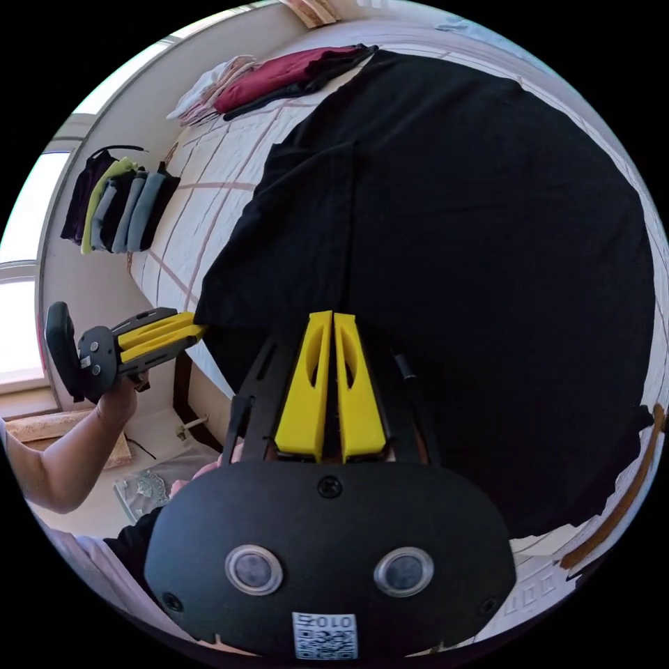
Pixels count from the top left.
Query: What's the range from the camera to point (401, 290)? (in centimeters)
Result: 16.7 centimeters
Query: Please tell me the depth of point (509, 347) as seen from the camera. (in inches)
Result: 5.3 inches
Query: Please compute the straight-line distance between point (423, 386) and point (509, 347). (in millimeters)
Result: 90 millimeters
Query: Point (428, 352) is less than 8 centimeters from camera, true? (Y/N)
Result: N
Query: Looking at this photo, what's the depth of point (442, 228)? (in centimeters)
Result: 14.8 centimeters
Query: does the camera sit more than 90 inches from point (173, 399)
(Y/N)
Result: N
